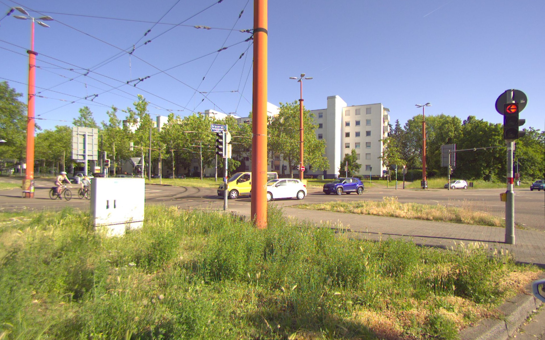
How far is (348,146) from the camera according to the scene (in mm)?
72861

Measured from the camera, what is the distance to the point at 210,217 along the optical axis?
7.58 m

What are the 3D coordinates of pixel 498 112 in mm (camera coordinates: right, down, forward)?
(5516, -1410, 6895)

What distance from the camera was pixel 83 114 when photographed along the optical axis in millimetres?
54078

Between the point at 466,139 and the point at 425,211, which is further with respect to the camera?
the point at 466,139

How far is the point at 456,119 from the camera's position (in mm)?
75606

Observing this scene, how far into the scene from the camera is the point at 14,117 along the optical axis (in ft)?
193

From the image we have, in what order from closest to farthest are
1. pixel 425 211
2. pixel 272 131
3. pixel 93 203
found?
pixel 93 203 < pixel 425 211 < pixel 272 131

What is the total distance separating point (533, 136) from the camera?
67.7 meters

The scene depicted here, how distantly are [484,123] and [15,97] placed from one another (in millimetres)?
95784

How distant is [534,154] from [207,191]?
6987 centimetres

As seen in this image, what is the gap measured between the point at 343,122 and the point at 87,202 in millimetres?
71988

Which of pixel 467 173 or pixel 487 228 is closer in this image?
pixel 487 228

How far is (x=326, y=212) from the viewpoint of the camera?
36.7ft

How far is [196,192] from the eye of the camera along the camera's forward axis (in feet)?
83.1

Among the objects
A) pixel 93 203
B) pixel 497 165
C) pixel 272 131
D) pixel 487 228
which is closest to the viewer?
pixel 93 203

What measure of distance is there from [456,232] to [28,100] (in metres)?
26.5

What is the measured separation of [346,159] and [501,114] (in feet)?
180

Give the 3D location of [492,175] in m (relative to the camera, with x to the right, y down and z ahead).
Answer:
(47.55, 0.77, 61.00)

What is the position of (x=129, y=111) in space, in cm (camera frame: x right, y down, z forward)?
(-2290, -920, 4403)

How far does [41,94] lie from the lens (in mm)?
20410

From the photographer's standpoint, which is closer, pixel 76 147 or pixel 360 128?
pixel 76 147

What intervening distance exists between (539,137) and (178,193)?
8465 centimetres
